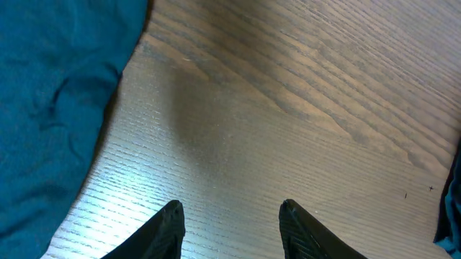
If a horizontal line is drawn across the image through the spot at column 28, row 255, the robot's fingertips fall above it.
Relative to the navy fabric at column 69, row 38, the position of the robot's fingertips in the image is lower.
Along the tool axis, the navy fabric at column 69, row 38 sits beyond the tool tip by 3.8 inches.
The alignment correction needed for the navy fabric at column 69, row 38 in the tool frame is 4.3 inches to the left and 2.3 inches up.
